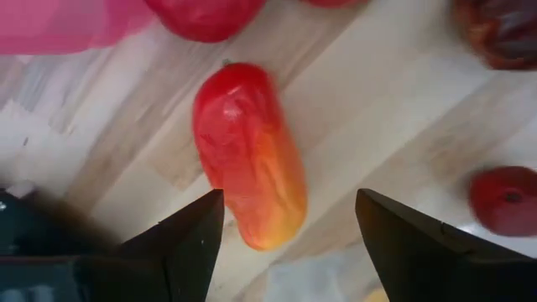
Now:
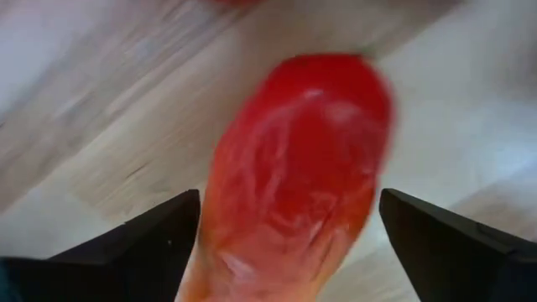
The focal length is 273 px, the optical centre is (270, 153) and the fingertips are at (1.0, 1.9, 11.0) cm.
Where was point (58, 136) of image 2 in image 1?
[137, 134]
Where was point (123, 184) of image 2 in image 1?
[178, 158]
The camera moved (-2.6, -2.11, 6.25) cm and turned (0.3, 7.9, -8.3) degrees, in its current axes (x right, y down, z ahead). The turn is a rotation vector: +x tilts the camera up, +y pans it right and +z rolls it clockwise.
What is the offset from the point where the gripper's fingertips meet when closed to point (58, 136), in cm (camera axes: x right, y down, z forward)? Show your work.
Same point in image 1: (137, 134)
Lens distortion: small
Without the rotation = (137, 134) rotated by (-0.3, -7.9, 8.3) degrees = (92, 111)
Shift in x = 92 - 58 = 34 px
Pixels from centre = 92 - 270 = -178 px
Depth = (focal length · move right - pixels from centre · move ahead) / shift = (273 · (-2.6) - (-178) · 6.25) / 34 = (-709.8 - (-1112.5)) / 34 = 402.7 / 34 = 11.8 cm
Right of the camera ≈ -9.3 cm
Down from the camera ≈ -0.8 cm
Offset = (right, down, depth) - fingertips = (-9.3, -0.8, 11.8) - (1.0, 1.9, 11.0) = (-10.3, -2.7, 0.8) cm
Would closing now pinch that exact spot? no
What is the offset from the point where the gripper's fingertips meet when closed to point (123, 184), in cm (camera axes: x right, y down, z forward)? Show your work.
Same point in image 1: (178, 158)
Lens distortion: small
Without the rotation = (178, 158) rotated by (-0.3, -7.9, 8.3) degrees = (134, 143)
Shift in y = 143 - 184 = -41 px
Pixels from centre = 143 - 153 = -10 px
Depth = (focal length · move down - pixels from centre · move ahead) / shift = (273 · (-2.11) - (-10) · 6.25) / (-41) = (-576.03 - (-62.5)) / (-41) = -513.53 / (-41) = 12.5 cm
Right of the camera = (x - centre x) · depth / focal length = (123 - 270) · 12.5 / 273 = -6.7 cm
Down from the camera = (y - centre y) · depth / focal length = (184 - 153) · 12.5 / 273 = 1.4 cm
Offset = (right, down, depth) - fingertips = (-6.7, 1.4, 12.5) - (1.0, 1.9, 11.0) = (-7.7, -0.5, 1.5) cm
Would closing now pinch that exact spot? no
